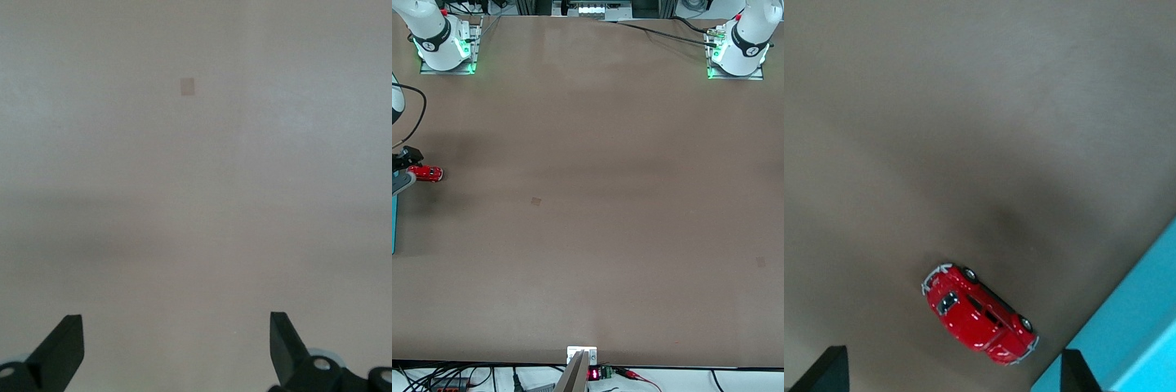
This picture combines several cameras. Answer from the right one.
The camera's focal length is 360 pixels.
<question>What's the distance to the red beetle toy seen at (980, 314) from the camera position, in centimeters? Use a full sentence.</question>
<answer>The red beetle toy seen at (980, 314) appears at a camera distance of 29.8 cm.</answer>
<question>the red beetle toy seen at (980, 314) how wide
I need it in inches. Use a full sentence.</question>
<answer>From the image, the width of the red beetle toy seen at (980, 314) is estimated at 2.0 in.</answer>
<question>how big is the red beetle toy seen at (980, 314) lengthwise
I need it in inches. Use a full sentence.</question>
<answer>Tip to tip, the red beetle toy seen at (980, 314) measures about 4.4 in.</answer>
